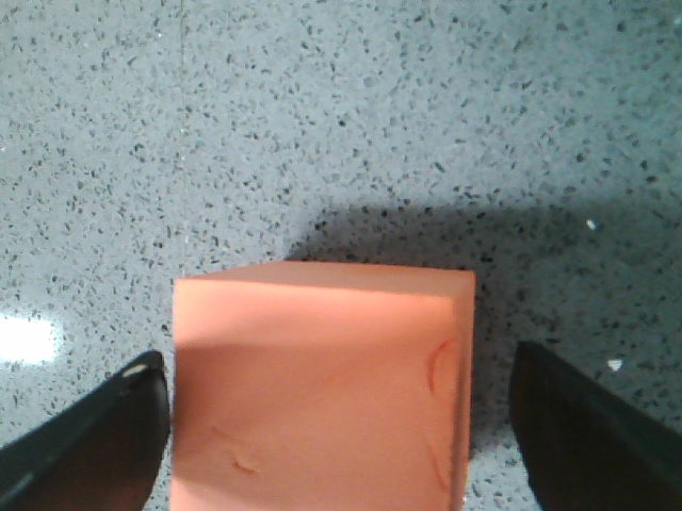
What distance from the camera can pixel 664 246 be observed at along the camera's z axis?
14.2cm

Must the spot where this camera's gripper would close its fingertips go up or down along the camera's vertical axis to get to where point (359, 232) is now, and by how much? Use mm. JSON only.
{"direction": "up", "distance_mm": 35}

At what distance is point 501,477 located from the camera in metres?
0.156

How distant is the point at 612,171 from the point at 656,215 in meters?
0.016

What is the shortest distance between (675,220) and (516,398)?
71 millimetres

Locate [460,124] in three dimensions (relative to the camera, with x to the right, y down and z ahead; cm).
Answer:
(3.6, -3.5, 15.6)

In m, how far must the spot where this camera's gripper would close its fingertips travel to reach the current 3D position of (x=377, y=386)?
0.014

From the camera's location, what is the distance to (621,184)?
0.473ft

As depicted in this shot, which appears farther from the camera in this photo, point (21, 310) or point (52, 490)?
point (21, 310)

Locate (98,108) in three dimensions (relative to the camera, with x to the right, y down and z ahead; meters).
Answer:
(-0.086, -0.049, 0.191)

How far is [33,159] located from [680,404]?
8.97 inches

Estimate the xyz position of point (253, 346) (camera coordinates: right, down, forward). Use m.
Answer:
(-0.018, 0.022, 0.111)

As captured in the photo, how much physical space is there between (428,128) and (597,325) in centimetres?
7.4

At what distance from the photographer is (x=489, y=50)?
15.3cm

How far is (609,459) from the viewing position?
0.078 metres

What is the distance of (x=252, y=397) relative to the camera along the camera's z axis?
4.40 inches

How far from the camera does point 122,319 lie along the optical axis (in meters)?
0.191

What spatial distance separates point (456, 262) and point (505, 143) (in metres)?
0.037

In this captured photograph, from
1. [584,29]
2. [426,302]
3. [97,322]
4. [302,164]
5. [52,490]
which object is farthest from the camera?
[97,322]

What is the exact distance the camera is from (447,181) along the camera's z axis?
0.157 meters

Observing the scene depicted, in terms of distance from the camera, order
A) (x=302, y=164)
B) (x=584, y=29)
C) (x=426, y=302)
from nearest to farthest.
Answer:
(x=426, y=302)
(x=584, y=29)
(x=302, y=164)

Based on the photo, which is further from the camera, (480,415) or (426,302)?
(480,415)

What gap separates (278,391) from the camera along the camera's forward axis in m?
0.110

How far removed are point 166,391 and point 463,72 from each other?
11.8cm

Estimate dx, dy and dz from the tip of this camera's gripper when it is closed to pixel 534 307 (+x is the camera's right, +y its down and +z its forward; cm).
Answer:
(5.4, -1.4, 3.5)

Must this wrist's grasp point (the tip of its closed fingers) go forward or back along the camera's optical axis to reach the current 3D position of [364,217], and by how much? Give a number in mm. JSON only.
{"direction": "forward", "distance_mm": 48}

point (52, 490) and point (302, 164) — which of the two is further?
point (302, 164)
